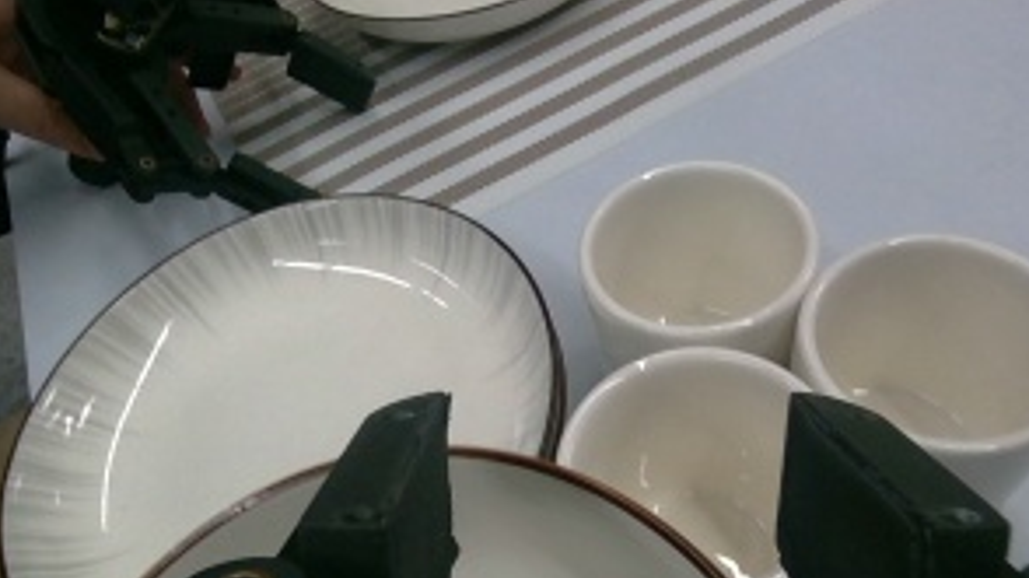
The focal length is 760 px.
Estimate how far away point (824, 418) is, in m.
0.09
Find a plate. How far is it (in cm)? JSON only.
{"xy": [351, 303], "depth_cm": 28.6}
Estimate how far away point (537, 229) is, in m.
0.31
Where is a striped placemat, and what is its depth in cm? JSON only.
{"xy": [498, 106], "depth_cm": 35.8}
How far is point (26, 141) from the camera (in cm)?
41.9
